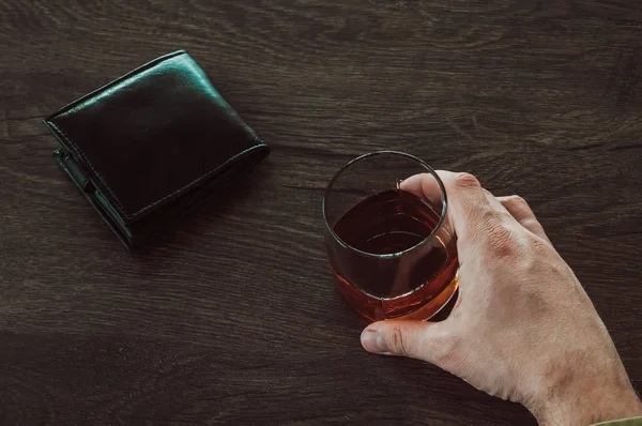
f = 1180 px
> I need the width of the black leather wallet. Roughly is fine.
106 mm
> How wide is the glass rim, for grasping purposes? Roughly is fine.
76 mm
> Checking: how far is the black leather wallet at (x=153, y=145) from the glass rim at (x=377, y=154)? Roughly is fine.
164 mm
